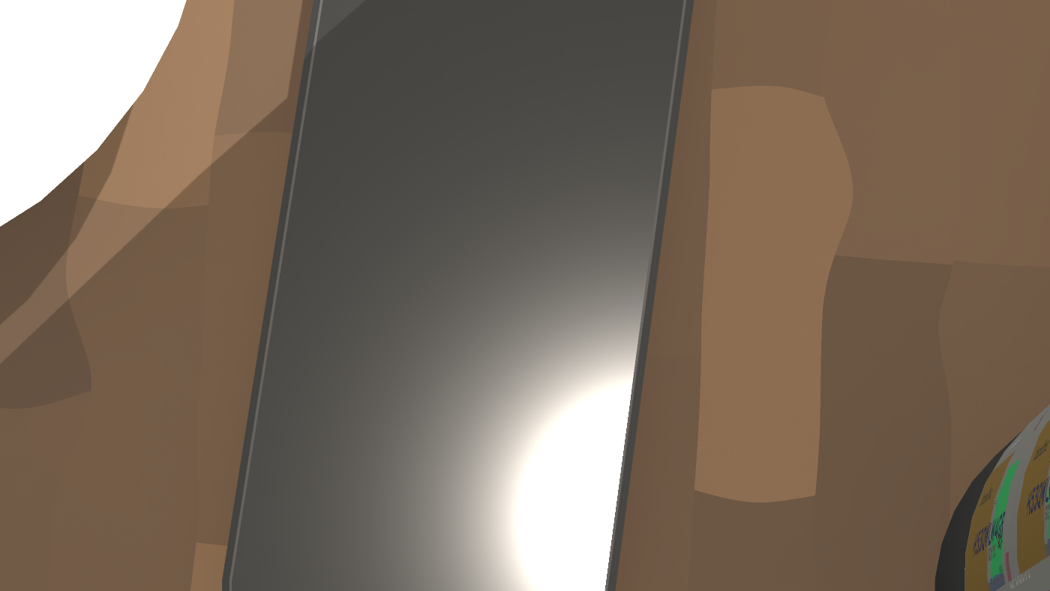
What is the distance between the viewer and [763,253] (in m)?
0.600

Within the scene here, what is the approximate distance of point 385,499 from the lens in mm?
582

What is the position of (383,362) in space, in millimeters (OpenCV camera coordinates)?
(-26, 13, 587)

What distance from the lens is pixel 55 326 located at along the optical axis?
1.957 ft

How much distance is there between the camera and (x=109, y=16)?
59.1 cm

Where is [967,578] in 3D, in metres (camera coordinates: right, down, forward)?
(0.077, 0.049, 0.546)

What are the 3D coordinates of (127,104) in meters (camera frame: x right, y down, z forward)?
(-0.073, -0.035, 0.580)

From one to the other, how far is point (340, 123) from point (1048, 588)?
187 millimetres

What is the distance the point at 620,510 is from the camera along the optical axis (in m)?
0.583

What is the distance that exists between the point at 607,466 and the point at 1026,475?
4.39 inches

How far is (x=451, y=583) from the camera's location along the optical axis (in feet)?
1.901

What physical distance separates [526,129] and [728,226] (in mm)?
43

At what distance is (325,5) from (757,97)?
85mm

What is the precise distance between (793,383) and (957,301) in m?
0.035

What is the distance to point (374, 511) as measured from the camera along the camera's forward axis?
58.2 centimetres

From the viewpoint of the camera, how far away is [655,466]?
0.592m

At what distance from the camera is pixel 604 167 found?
0.595 meters

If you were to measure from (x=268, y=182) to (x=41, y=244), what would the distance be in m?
0.045
